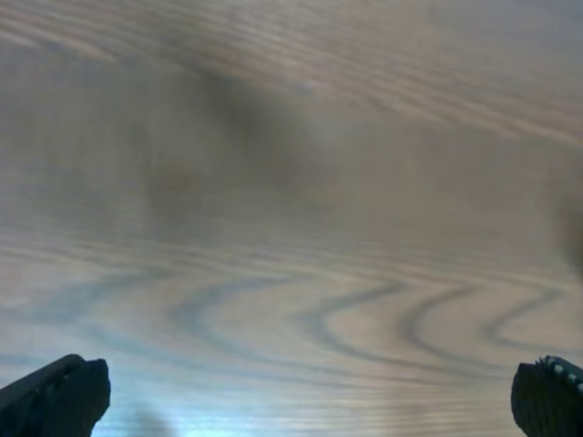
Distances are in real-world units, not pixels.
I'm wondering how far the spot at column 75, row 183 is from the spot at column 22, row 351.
133 millimetres.
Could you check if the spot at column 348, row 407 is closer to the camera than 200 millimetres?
No.
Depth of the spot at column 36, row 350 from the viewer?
336 millimetres.
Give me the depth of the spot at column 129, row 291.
361 millimetres.
